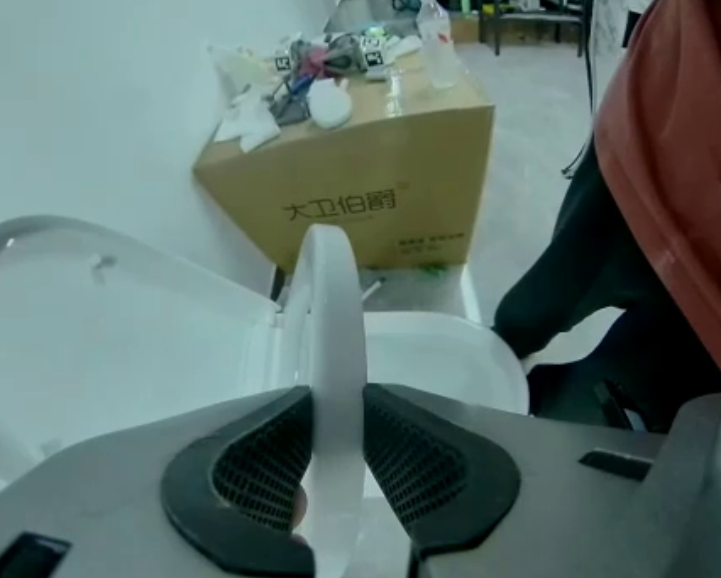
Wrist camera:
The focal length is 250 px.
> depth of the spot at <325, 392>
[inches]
4in.
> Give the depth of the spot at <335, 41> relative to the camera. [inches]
24in.
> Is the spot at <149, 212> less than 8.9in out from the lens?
No.
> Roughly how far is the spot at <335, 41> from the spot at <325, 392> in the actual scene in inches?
39in.
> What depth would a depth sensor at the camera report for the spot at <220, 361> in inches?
16in.
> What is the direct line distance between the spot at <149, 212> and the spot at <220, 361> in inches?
15in.
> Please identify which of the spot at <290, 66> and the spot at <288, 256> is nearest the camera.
The spot at <290, 66>.
